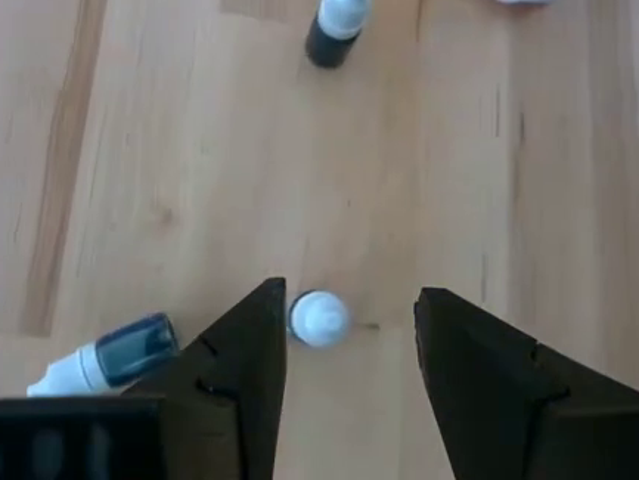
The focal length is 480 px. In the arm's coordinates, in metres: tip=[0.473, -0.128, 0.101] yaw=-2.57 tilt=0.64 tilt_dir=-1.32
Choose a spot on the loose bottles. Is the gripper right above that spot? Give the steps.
Loose bottles: pixel (340, 19)
Spot straight below the gripper: (317, 313)
Gap right in the picture ~ 0.008 m
Gap up in the picture ~ 0.104 m
Picture right, in the arm's axes = (cos(yaw), sin(yaw)) = (cos(-2.57), sin(-2.57)) = (-0.841, -0.541)
Picture up, in the arm's axes = (-sin(yaw), cos(yaw)) = (0.541, -0.841)
Move = gap right * picture right + gap up * picture up = 0.008 * (-0.841, -0.541) + 0.104 * (0.541, -0.841) = (0.050, -0.092) m
Target = tip + move = (0.473, -0.128) + (0.050, -0.092) = (0.523, -0.220) m
Length of the move = sqrt(0.050**2 + (-0.092)**2) = 0.105 m
Lined up (within 0.02 m)? 0.105 >= 0.02, so no
